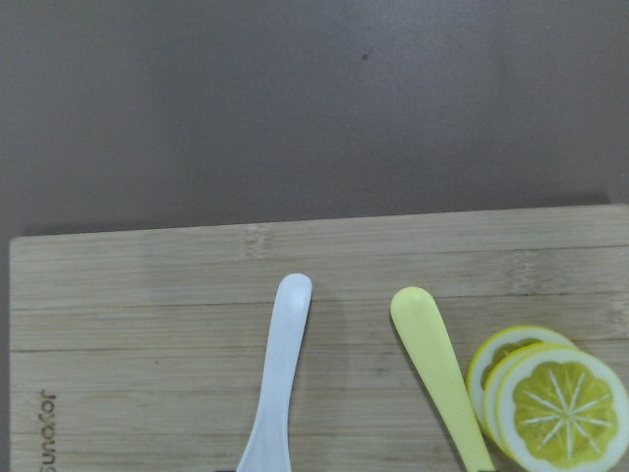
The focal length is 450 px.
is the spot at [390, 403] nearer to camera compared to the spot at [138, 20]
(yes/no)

Yes.

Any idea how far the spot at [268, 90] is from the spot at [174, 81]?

Roughly 5.7 cm.

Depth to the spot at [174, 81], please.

Roughly 26.7 cm.

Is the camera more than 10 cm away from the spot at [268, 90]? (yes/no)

Yes.

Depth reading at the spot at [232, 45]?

Roughly 26.5 cm.

